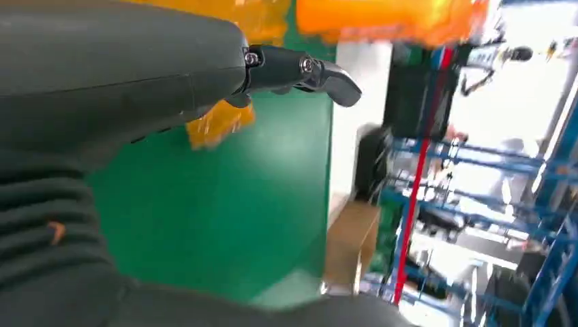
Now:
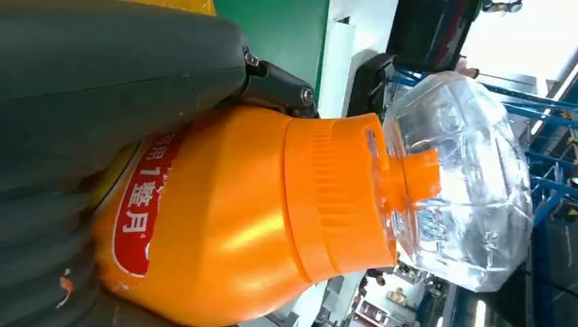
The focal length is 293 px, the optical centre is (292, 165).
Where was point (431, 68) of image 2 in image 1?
[424, 134]
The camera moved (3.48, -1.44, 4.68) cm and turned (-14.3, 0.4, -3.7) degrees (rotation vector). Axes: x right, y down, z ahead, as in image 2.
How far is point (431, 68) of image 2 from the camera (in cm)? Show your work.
In image 1: (424, 134)
Lens distortion: small
Corrected for the turn = (424, 134) rotated by (14.3, -0.4, 3.7) degrees = (433, 66)
Parallax in x = 433 - 431 = 2 px, too small to triangulate
Estimated depth ≈ 170.5 cm
